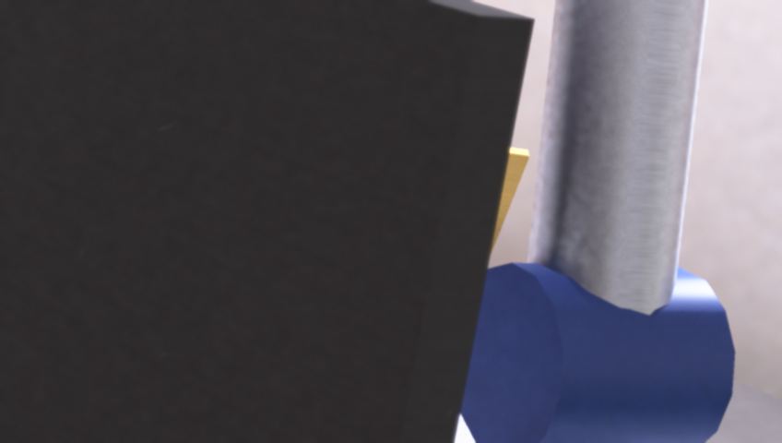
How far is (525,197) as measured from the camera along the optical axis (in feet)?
6.168

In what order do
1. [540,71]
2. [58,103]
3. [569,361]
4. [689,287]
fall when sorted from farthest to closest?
[540,71] > [689,287] > [569,361] > [58,103]

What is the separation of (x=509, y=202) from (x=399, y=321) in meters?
0.995

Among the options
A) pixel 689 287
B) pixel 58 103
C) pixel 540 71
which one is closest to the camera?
pixel 58 103

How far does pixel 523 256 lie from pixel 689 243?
0.198 meters

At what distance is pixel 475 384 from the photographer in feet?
2.844

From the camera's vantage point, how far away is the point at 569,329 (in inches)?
32.20

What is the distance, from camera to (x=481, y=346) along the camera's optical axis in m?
0.864

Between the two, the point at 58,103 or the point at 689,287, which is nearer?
the point at 58,103

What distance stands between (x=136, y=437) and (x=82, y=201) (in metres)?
0.073

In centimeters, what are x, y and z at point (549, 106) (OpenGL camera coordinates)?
(6.8, 4.9, -85.3)

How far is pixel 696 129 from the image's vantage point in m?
1.731

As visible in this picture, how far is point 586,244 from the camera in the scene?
836mm

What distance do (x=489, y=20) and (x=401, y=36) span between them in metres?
0.027

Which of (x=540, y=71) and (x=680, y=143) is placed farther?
(x=540, y=71)

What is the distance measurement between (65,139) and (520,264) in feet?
0.949

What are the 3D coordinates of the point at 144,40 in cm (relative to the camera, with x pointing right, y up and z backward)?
(-7.1, 5.2, -57.4)

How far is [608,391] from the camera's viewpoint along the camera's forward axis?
0.825 m

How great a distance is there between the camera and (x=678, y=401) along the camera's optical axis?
0.846 metres

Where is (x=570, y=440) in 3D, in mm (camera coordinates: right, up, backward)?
(75, -92, -832)

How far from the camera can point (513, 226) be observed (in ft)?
6.208

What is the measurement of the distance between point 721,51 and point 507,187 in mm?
326

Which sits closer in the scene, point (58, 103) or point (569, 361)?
point (58, 103)
